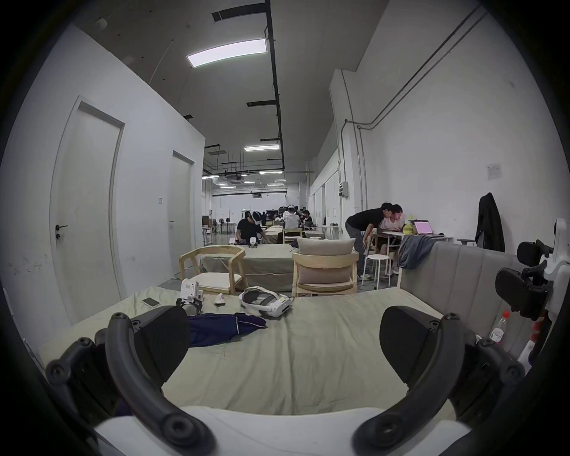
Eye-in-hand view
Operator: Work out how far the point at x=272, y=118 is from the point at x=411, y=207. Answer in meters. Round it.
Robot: 6.2 meters
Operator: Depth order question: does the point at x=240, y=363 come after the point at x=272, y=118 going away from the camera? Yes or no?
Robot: no
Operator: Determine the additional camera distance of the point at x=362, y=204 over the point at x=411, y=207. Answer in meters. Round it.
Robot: 1.2 meters
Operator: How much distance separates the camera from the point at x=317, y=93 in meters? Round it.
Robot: 4.5 meters
